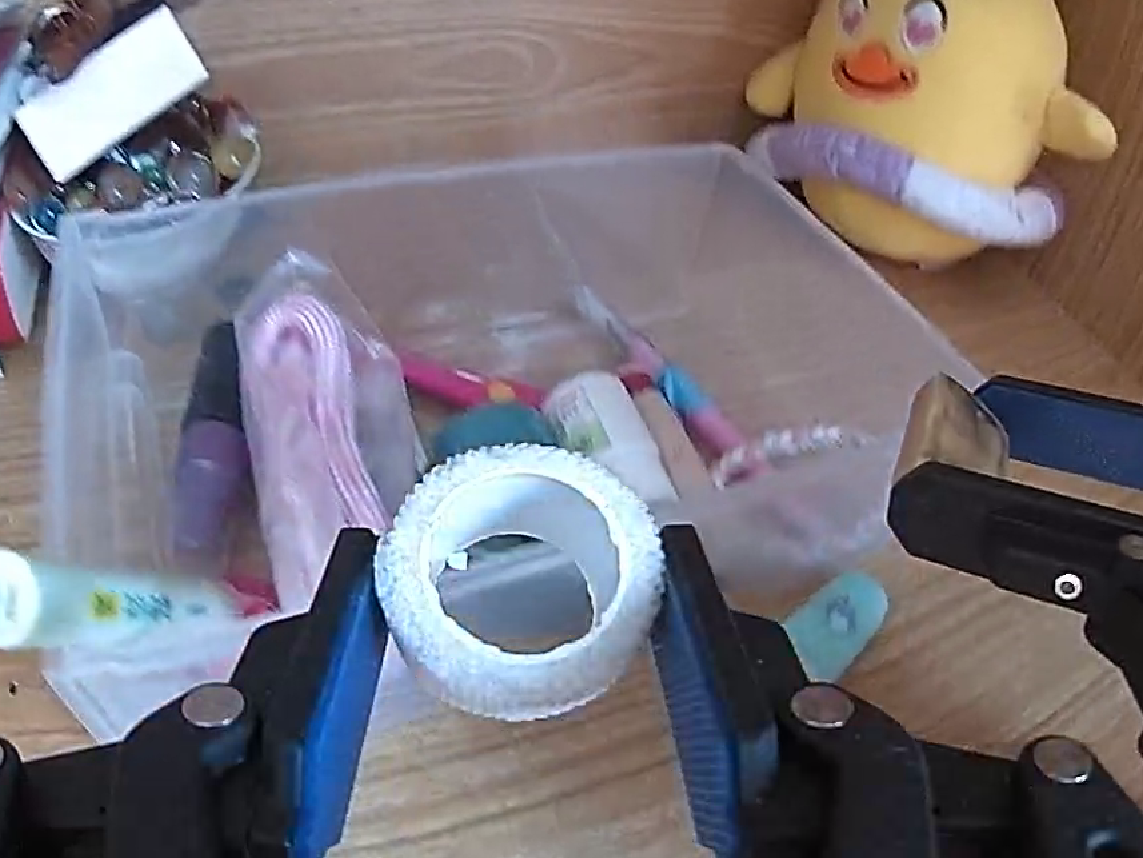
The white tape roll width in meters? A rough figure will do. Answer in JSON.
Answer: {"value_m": 0.04}
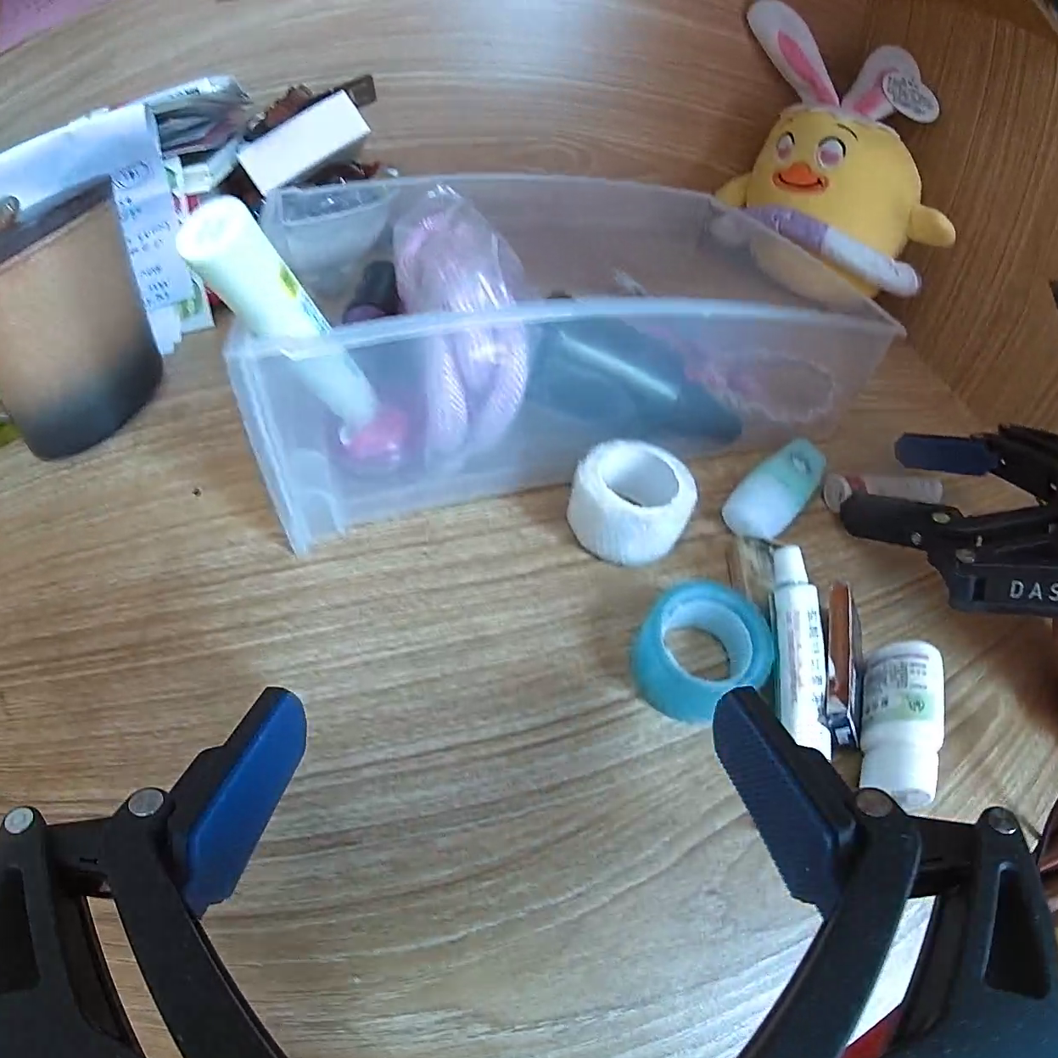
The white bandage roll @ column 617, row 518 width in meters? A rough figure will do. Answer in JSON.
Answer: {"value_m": 0.04}
